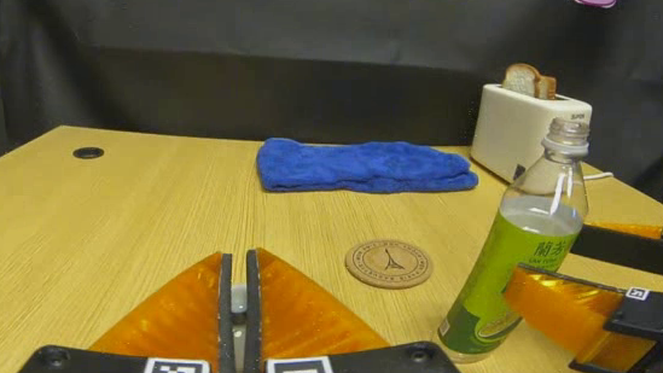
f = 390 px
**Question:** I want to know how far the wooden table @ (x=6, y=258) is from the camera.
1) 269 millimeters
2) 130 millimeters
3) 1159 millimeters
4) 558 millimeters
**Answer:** 1) 269 millimeters

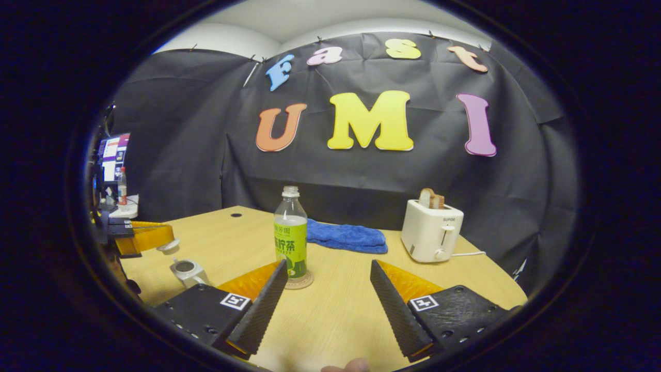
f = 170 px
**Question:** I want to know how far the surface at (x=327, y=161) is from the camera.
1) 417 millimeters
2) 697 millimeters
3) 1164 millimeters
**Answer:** 2) 697 millimeters

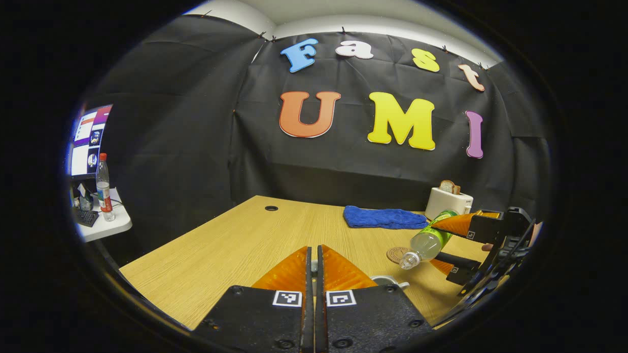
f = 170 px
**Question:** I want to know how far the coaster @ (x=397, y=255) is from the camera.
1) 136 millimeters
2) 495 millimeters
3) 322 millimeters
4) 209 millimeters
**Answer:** 3) 322 millimeters

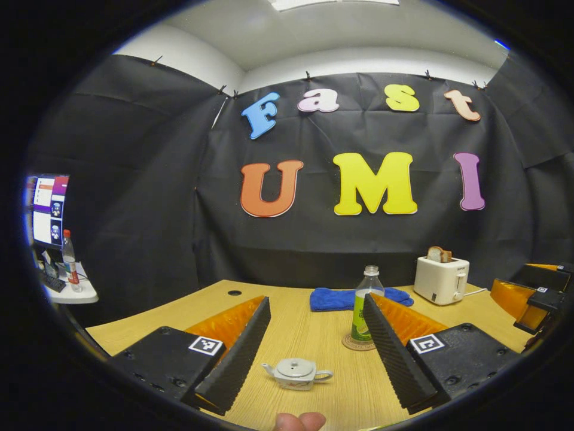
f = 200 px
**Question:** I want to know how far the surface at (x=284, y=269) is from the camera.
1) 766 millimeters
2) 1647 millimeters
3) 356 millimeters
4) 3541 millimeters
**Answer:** 1) 766 millimeters

